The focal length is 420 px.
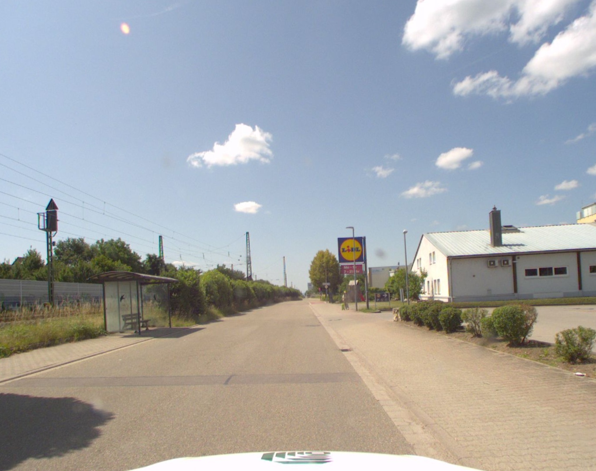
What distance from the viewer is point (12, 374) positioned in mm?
8605

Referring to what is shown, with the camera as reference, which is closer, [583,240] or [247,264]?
[583,240]

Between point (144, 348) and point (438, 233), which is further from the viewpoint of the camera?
point (438, 233)

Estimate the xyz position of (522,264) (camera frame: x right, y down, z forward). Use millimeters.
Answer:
(18551, 2539, 35443)

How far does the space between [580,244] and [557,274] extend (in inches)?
141

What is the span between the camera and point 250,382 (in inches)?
295

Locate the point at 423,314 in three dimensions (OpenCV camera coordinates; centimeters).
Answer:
(446, 283, 1499)

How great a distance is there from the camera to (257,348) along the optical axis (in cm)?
1278

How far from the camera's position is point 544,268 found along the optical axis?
1387 inches

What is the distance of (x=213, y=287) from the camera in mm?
32172

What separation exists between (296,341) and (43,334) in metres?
8.32

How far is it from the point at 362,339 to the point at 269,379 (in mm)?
6709

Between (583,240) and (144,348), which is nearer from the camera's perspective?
(144,348)

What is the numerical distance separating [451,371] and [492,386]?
1397mm

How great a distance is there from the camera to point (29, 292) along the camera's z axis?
132ft

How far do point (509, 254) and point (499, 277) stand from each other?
2.03 metres

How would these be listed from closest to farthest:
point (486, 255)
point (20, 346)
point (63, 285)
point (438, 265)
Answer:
point (20, 346), point (486, 255), point (438, 265), point (63, 285)

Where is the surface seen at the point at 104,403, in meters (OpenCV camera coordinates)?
(-2.98, 2.55, 6.18)

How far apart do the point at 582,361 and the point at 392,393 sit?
3399 millimetres

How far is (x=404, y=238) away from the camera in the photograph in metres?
34.0

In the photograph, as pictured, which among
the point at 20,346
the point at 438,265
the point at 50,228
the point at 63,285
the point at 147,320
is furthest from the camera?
the point at 63,285

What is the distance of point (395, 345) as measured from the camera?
38.9ft

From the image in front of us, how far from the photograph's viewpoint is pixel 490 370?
749 centimetres
